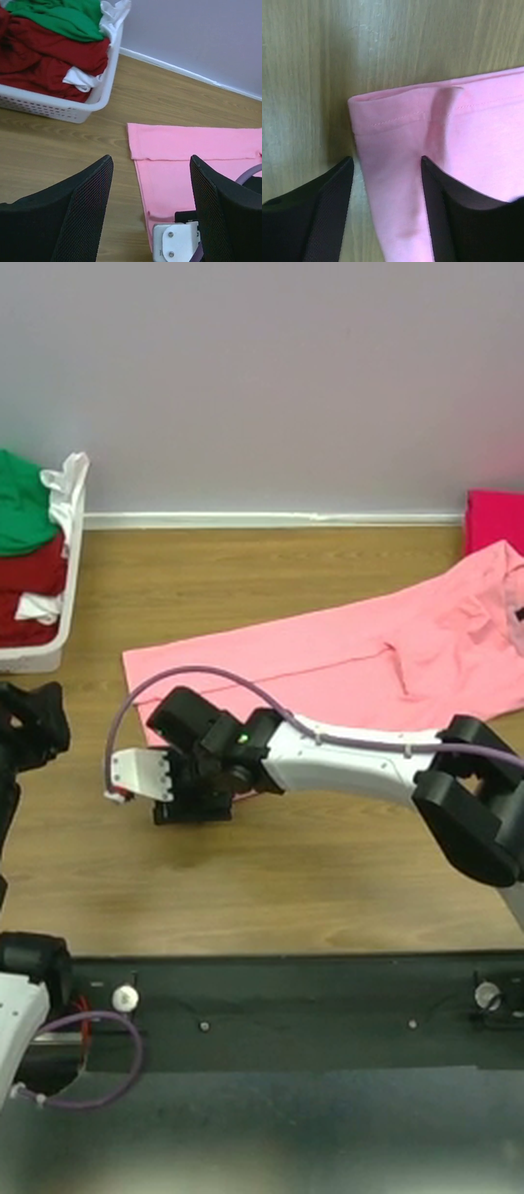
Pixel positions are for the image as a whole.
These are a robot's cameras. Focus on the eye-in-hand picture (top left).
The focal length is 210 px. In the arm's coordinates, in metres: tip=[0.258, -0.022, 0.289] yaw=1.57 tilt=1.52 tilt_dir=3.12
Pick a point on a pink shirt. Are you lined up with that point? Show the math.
Pink shirt: pixel (212, 158)
Going straight down, the gripper lands at: (95, 237)
Error right in the picture: about 0.261 m
Error up in the picture: about 0.202 m
Picture right, in the arm's axes = (cos(yaw), sin(yaw)) = (cos(1.57), sin(1.57)) = (0.001, 1.000)
Picture up, in the arm's axes = (-sin(yaw), cos(yaw)) = (-1.000, 0.001)
Move = error right * picture right + error up * picture up = 0.261 * (0.001, 1.000) + 0.202 * (-1.000, 0.001) = (-0.202, 0.261) m
Target = tip + move = (0.258, -0.022) + (-0.202, 0.261) = (0.056, 0.239) m
Distance to move = sqrt((-0.202)^2 + 0.261^2) = 0.330 m
Lined up (within 0.02 m)? 0.330 >= 0.02, so no
